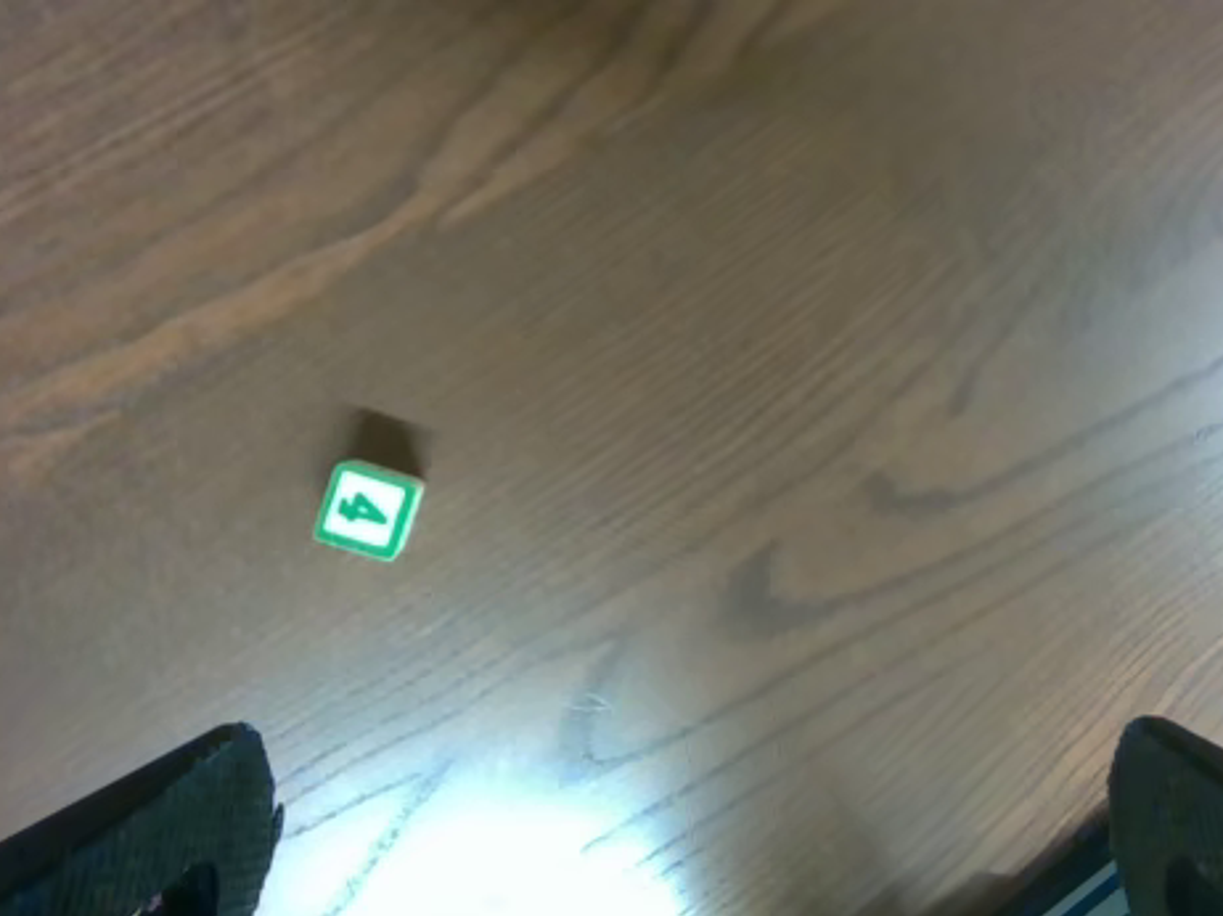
Q: What's the range from the camera to the block at 371,504?
A: About 30.7cm
Q: Width of the block at 371,504 please.
A: About 3.0cm
